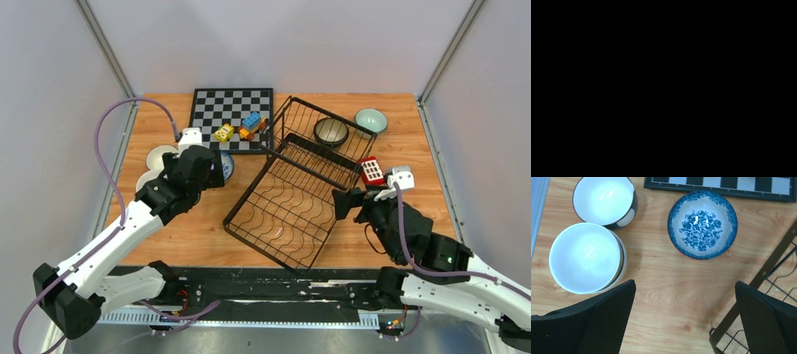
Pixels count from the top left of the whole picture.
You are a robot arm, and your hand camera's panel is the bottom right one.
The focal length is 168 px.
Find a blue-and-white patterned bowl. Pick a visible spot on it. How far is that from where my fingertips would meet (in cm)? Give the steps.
Where the fingertips would meet: at (684, 283), depth ≈ 14.9 cm
Blue-and-white patterned bowl: at (703, 224), depth ≈ 33.1 cm
Ahead = object depth - fingertip depth = 33.1 - 14.9 = 18.2 cm
Right of the fingertips ≈ 3.6 cm
Down from the fingertips ≈ -9.4 cm
Straight-line distance = sqrt(ahead^2 + right^2 + down^2) = sqrt(18.2^2 + 3.6^2 + (-9.4)^2) = 20.8 cm
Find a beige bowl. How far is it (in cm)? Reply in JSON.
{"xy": [585, 257], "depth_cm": 30.9}
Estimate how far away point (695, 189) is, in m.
0.34
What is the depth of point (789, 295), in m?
0.33
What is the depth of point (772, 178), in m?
0.35
